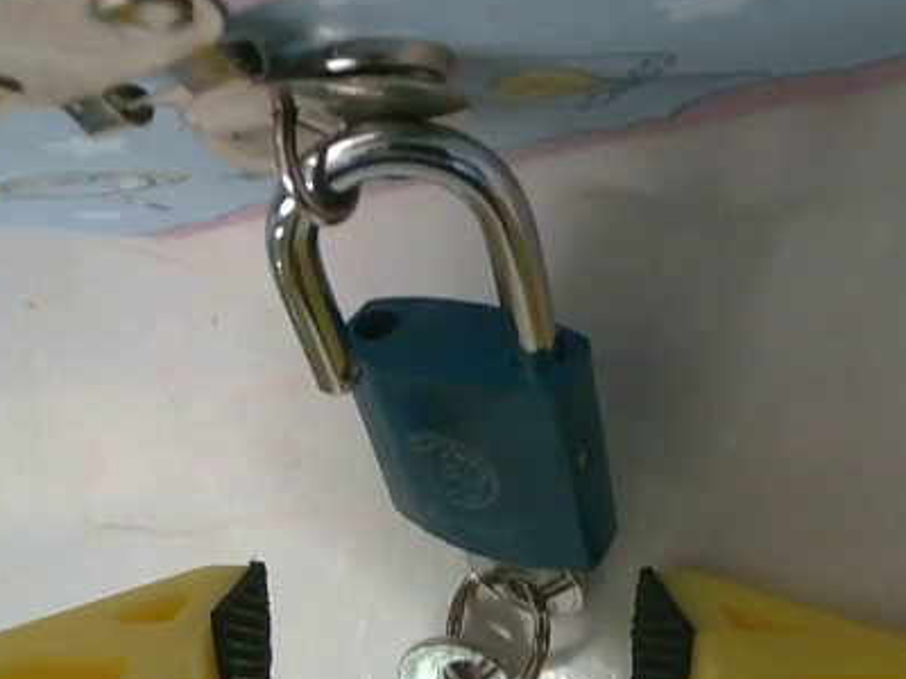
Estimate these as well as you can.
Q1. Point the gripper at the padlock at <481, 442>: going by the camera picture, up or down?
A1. Up, in the image.

